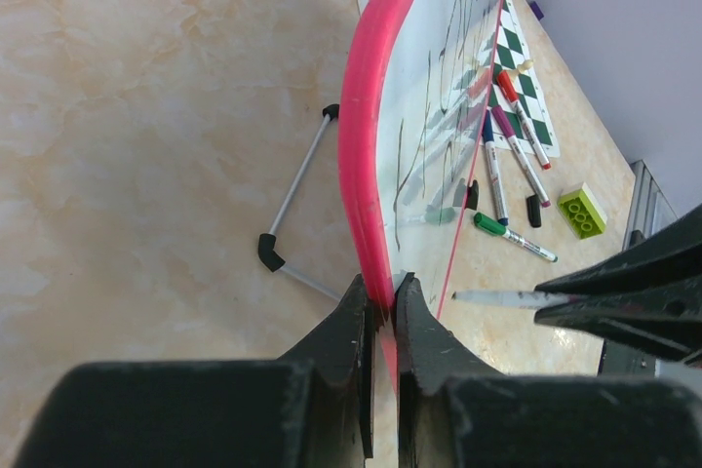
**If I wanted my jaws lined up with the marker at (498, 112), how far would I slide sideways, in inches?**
5.6 inches to the right

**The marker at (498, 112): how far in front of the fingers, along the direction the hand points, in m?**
0.367 metres

